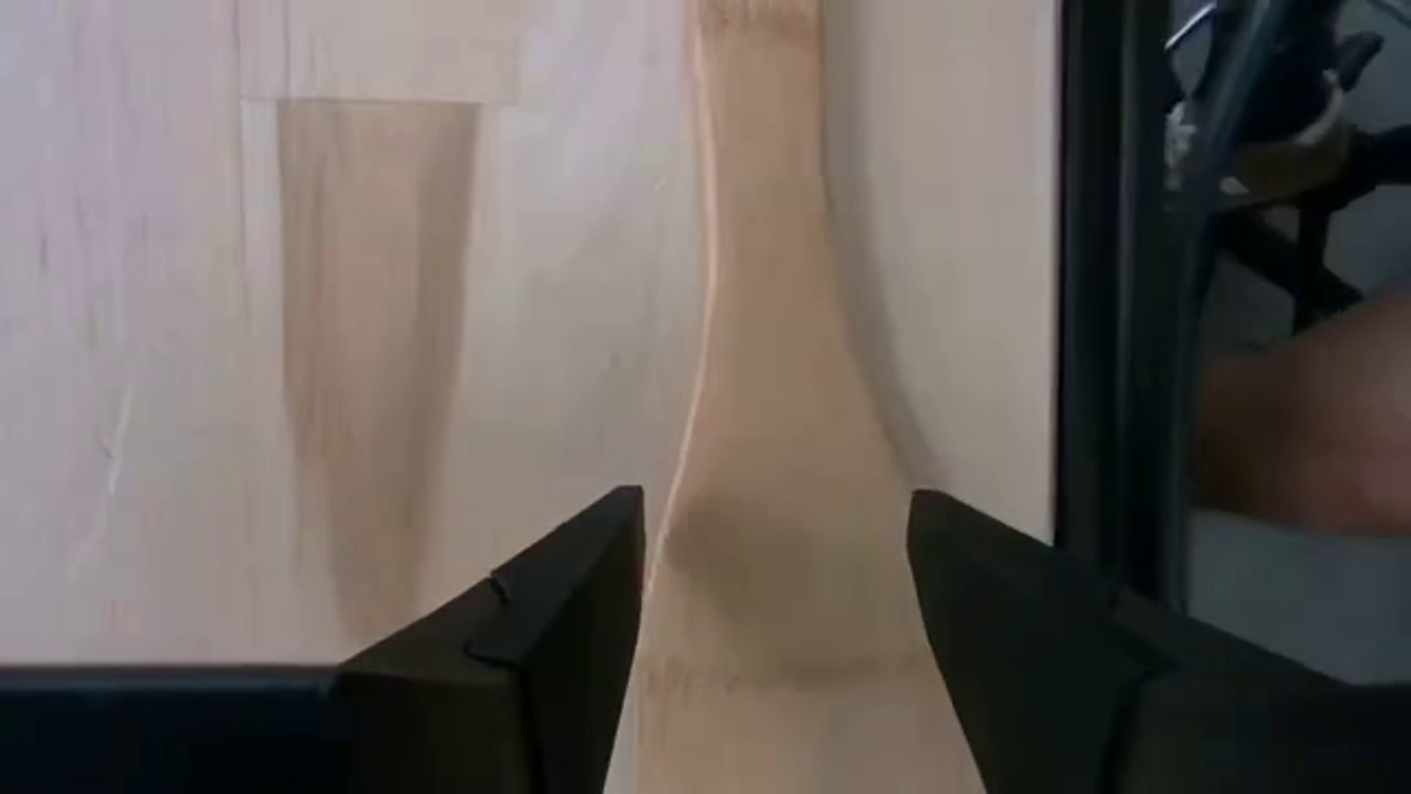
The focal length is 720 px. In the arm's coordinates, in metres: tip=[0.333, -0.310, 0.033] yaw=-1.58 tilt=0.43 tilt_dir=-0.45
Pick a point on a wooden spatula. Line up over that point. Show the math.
Wooden spatula: pixel (796, 704)
Going straight down, the gripper lands at: (746, 513)
Offset right in the image ≈ 0.010 m
Offset up in the image ≈ -0.035 m
Image right, in the arm's axes = (cos(yaw), sin(yaw)) = (cos(-1.58), sin(-1.58)) = (-0.009, -1.000)
Image up, in the arm's axes = (-sin(yaw), cos(yaw)) = (1.000, -0.009)
Move = offset right × image right + offset up × image up = 0.010 × (-0.009, -1.000) + (-0.035) × (1.000, -0.009) = (-0.035, -0.010) m
Target = tip + move = (0.333, -0.310) + (-0.035, -0.010) = (0.298, -0.320) m
Length of the move = √((-0.035)² + (-0.010)²) = 0.036 m
Lined up before moving (within 0.02 m)? 0.036 ≥ 0.02, so no
